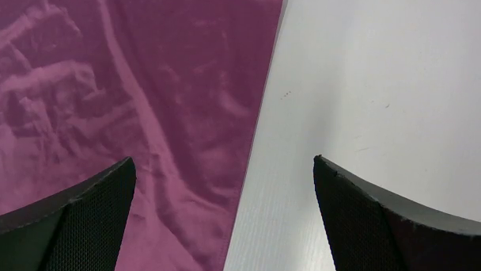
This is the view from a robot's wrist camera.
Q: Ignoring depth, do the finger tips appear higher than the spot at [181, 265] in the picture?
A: yes
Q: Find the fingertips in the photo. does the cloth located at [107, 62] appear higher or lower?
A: higher
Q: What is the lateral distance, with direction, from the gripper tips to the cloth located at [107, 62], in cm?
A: left: 14.4
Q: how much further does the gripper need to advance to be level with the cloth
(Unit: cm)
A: 22.1
